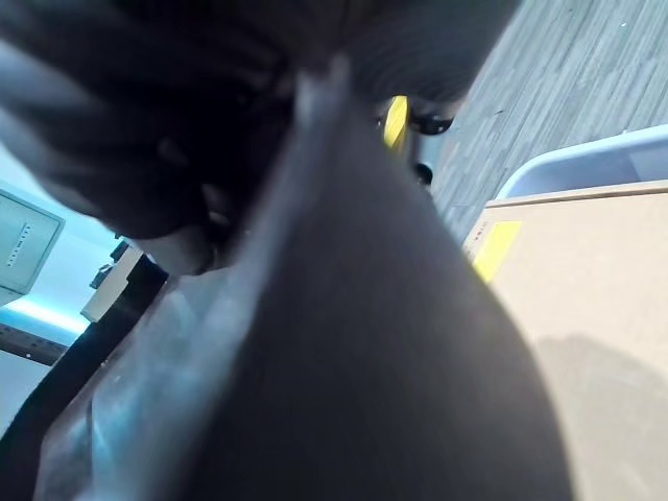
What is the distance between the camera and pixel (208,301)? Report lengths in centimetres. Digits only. 8.4
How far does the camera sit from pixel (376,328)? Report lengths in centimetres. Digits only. 7.8
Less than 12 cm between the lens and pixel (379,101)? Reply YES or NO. YES
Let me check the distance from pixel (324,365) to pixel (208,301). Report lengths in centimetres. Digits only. 3.4
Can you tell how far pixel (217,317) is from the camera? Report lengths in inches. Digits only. 3.2
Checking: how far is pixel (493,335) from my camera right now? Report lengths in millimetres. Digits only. 120
